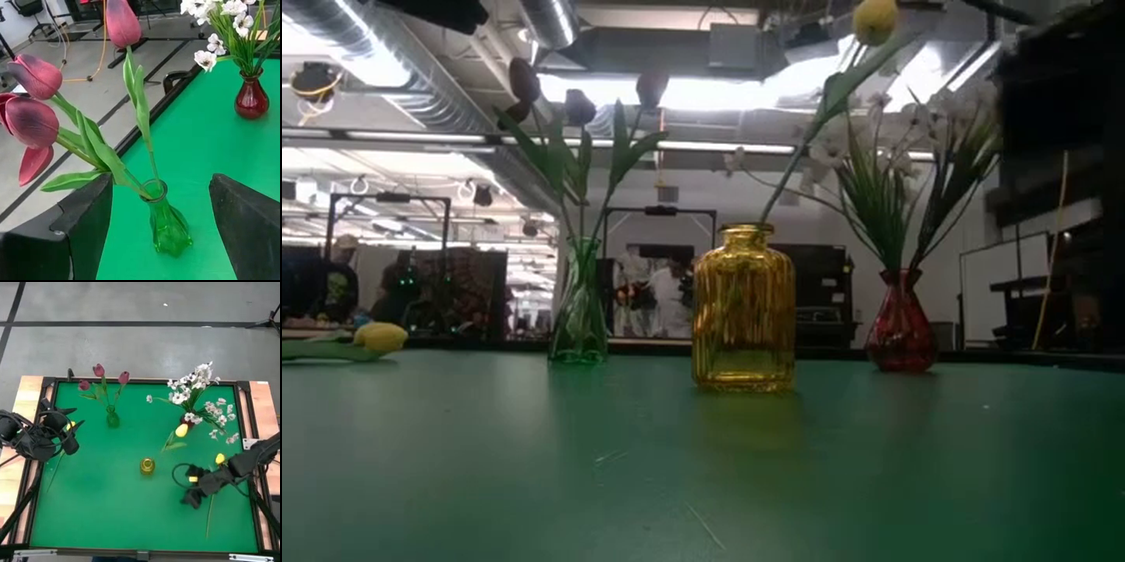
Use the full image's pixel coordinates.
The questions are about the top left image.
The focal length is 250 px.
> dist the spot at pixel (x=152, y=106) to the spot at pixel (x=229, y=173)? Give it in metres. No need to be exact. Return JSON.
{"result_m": 1.69}
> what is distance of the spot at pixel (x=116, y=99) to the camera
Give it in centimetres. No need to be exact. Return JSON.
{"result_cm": 230}
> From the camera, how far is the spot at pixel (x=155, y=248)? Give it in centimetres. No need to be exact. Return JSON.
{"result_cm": 37}
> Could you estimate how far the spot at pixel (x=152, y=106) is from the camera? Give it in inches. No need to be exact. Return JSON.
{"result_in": 83}
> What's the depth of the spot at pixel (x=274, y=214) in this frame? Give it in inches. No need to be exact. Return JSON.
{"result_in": 3}
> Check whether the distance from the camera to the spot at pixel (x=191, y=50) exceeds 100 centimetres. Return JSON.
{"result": true}
